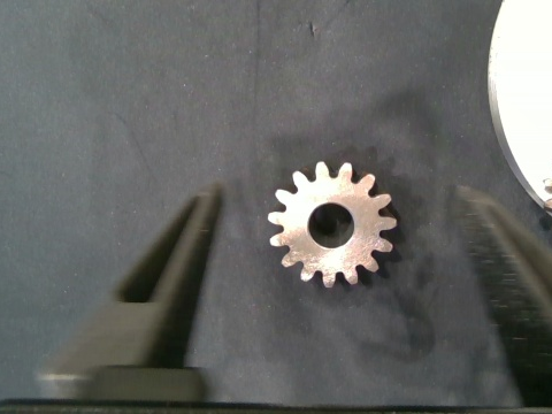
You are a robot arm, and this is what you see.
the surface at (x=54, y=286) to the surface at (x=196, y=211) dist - 10.0 centimeters
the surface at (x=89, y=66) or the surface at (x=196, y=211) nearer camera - the surface at (x=196, y=211)
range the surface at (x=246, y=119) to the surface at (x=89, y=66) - 6.5 centimeters
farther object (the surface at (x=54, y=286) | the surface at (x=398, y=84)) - the surface at (x=54, y=286)
